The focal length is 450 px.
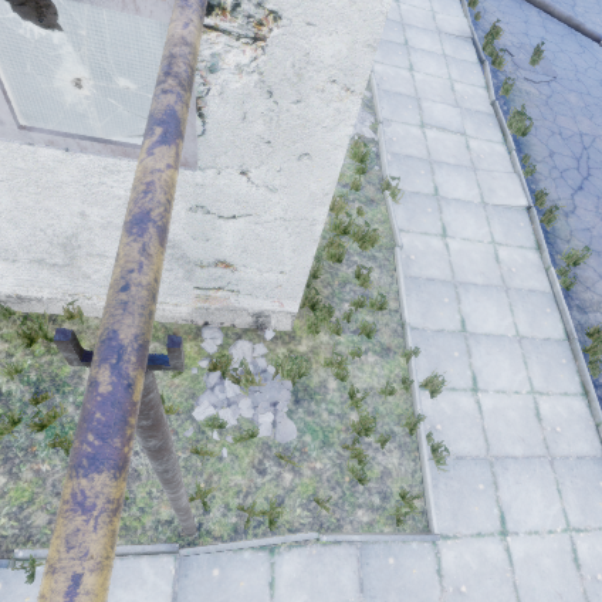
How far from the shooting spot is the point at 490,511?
5.56 meters

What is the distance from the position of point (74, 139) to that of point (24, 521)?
12.4 feet

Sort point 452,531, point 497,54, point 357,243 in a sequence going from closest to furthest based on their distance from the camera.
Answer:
1. point 452,531
2. point 357,243
3. point 497,54

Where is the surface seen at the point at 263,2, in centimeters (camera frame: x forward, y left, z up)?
(302, 20, 184)

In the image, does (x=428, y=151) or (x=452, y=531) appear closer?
(x=452, y=531)

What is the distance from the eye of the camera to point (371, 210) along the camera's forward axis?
8.14 metres

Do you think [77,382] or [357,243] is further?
[357,243]

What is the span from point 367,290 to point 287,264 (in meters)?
2.29

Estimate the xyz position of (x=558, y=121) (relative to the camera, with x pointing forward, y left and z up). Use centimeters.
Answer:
(1099, -648, 447)

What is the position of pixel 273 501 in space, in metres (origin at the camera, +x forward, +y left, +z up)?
(5.11, 0.29, -2.31)

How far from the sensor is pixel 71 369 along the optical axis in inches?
229

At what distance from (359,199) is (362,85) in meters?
4.86

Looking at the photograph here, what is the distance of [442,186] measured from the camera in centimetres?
885

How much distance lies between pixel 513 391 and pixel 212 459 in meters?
4.51

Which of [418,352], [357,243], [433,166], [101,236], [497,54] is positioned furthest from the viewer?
[497,54]

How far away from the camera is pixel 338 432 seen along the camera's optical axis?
586 cm

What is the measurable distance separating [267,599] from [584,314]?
6.95m

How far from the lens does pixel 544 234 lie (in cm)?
865

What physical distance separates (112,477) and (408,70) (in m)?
11.7

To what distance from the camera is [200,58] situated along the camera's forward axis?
3343 millimetres

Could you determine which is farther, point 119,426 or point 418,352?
point 418,352

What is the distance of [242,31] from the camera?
318 centimetres

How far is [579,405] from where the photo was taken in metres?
6.66
